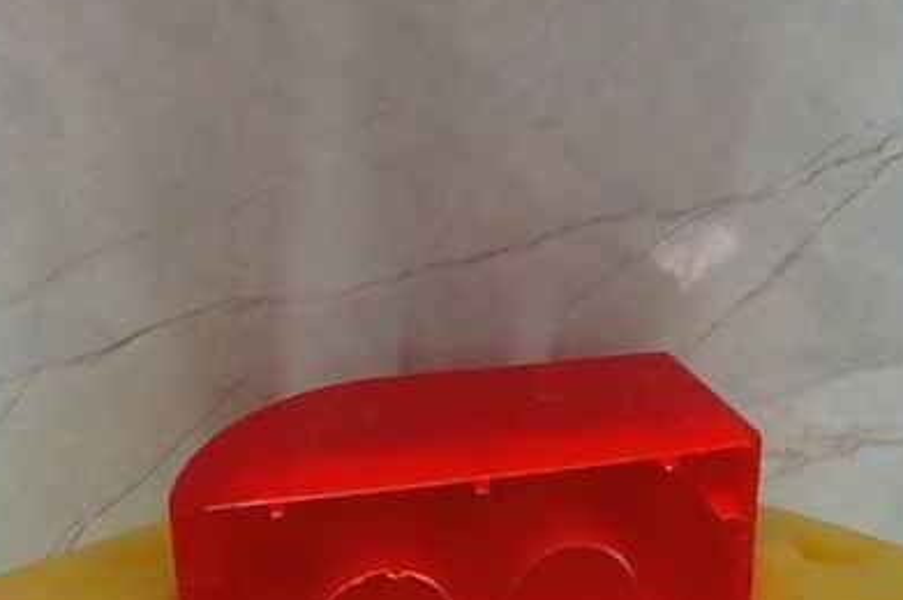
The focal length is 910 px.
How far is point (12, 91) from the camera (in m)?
0.08
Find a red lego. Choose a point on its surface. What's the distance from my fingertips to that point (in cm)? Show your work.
Where the fingertips would meet: pixel (484, 553), depth ≈ 9.3 cm
Red lego: pixel (493, 564), depth ≈ 7.2 cm
Ahead = object depth − fingertip depth = 7.2 − 9.3 = -2.1 cm
Right of the fingertips ≈ 0.1 cm
Down from the fingertips ≈ -0.7 cm
Straight-line distance = √(ahead² + right² + down²) = √((-2.1)² + 0.1² + (-0.7)²) = 2.2 cm
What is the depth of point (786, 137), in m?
0.10
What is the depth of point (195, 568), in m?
0.07
